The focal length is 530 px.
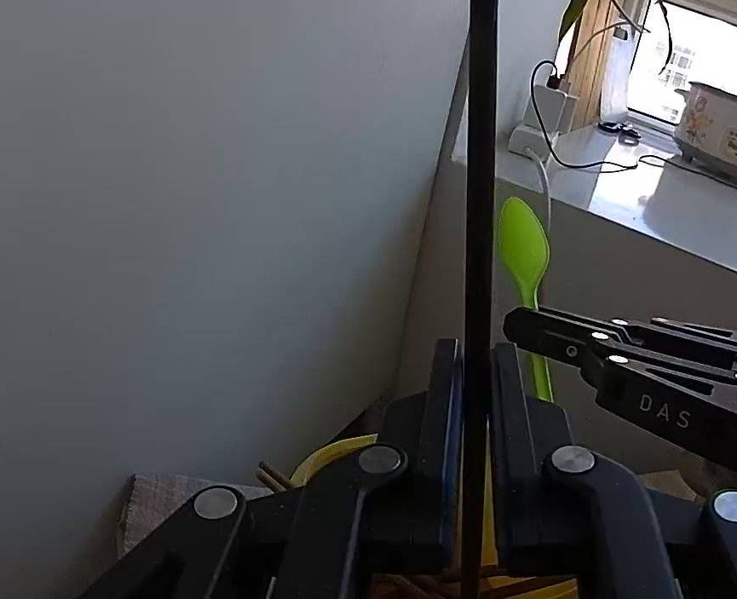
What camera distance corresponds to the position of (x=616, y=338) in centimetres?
19.7

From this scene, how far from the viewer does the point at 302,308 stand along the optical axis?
43.7 centimetres

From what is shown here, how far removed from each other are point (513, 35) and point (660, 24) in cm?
73.4

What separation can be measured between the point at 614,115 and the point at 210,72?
38.97 inches

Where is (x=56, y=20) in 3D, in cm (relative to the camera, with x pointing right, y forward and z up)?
(-13.7, 16.8, 10.6)

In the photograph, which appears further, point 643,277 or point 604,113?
point 604,113

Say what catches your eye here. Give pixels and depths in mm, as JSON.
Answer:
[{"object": "spoon", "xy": [524, 240], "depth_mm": 229}]

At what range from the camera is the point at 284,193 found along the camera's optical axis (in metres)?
0.353

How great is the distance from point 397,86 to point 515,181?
0.563ft

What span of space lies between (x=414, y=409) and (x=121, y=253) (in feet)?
0.714

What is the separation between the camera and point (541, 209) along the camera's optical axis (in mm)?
484

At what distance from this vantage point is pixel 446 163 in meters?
0.528

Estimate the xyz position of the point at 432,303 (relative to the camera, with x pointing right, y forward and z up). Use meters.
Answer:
(0.074, 0.609, -0.005)

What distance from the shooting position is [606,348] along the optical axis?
7.21 inches

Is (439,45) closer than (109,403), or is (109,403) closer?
(109,403)

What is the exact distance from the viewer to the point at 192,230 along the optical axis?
0.298 m

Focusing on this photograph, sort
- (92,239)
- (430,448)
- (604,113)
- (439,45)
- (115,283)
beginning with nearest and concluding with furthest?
(430,448) → (92,239) → (115,283) → (439,45) → (604,113)

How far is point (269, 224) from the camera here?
1.164 feet
